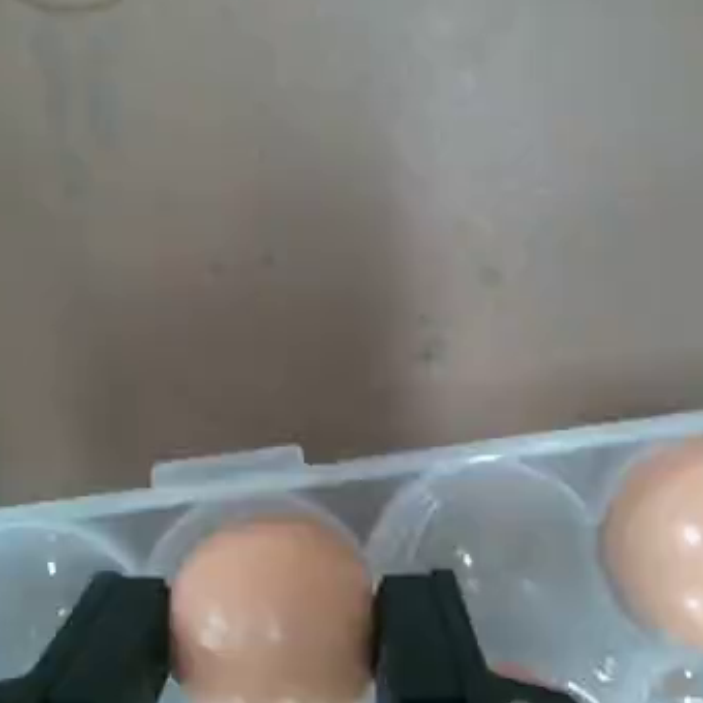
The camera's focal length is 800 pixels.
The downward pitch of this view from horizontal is 82°.
